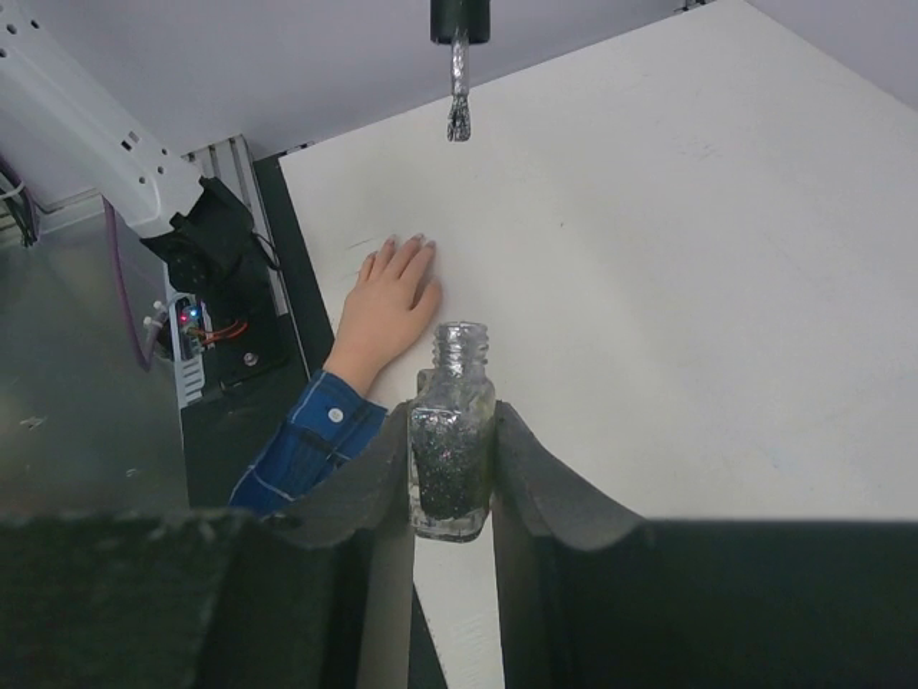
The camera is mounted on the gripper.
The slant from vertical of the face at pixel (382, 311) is 79 degrees.
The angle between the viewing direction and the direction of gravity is 34 degrees.
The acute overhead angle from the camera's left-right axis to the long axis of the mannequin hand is 81 degrees.
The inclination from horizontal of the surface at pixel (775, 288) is 0 degrees.
